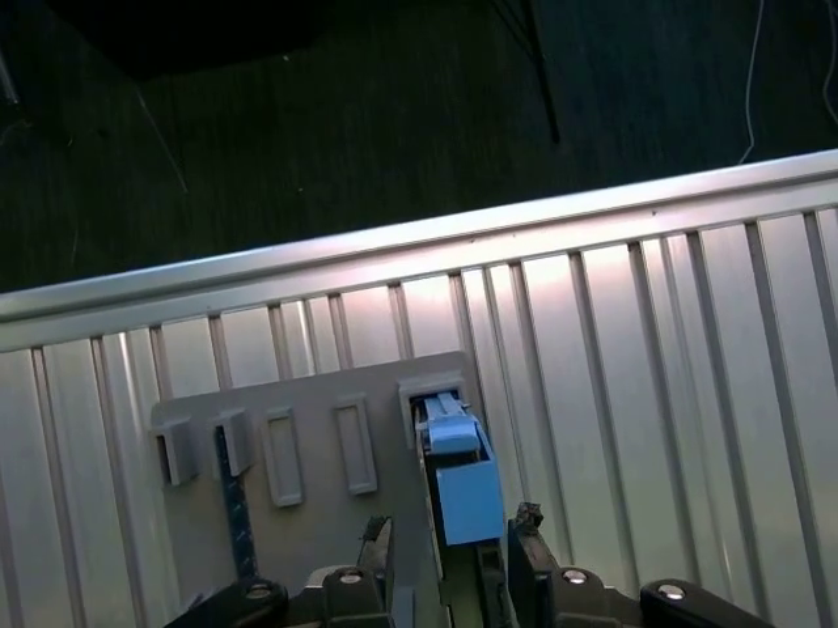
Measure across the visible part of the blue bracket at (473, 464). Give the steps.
True span ~ 2.1 cm
Edges: (435, 473), (495, 460)
Apparent span = sqrt((495 - 435)**2 + (473 - 460)**2) = 61 px
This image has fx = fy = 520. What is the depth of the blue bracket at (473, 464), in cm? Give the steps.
Depth = focal length * true span / apparent span = 520 * 2.1 / 61 = 17.9 cm
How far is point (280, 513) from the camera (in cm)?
32.3
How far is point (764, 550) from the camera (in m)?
0.332
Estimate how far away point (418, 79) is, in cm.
116.6
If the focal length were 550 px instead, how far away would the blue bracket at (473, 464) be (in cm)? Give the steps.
Depth = focal length * true span / apparent span = 550 * 2.1 / 61 = 18.9 cm
